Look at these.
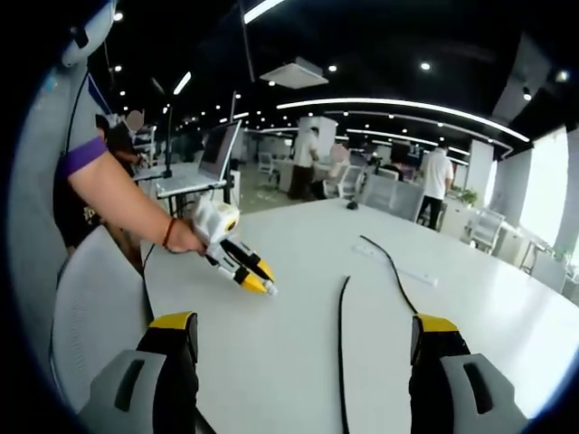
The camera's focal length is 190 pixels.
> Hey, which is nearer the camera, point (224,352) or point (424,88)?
point (224,352)
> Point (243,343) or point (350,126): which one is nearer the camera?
point (243,343)
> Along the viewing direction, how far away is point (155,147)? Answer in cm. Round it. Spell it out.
three hundred thirty-six centimetres
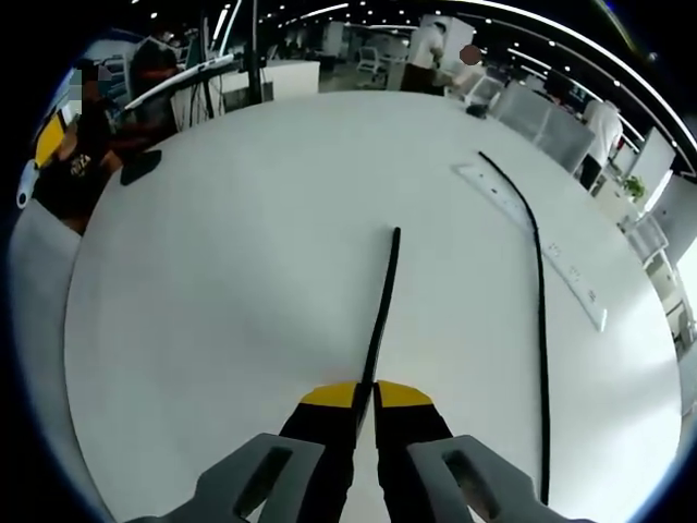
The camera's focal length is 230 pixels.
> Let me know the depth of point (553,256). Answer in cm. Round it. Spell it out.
twenty-one centimetres
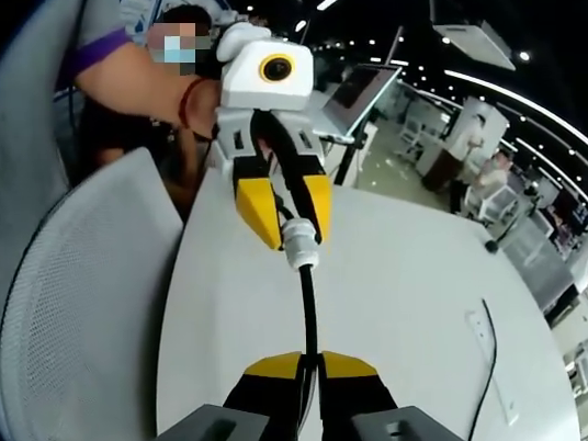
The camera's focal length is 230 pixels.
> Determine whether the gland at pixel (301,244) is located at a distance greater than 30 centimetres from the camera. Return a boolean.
false
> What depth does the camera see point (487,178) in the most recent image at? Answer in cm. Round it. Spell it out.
two hundred five centimetres
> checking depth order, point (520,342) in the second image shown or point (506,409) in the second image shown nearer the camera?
point (506,409) in the second image shown
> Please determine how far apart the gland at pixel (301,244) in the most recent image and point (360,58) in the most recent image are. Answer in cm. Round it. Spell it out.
five hundred thirty-five centimetres
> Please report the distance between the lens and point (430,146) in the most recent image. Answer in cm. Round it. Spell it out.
three hundred fifty-three centimetres
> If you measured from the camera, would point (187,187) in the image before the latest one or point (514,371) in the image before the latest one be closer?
point (514,371) in the image before the latest one
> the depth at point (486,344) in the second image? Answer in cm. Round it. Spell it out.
fifteen centimetres
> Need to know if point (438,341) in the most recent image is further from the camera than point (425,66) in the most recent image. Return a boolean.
false
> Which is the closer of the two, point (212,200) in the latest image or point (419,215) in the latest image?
point (212,200) in the latest image
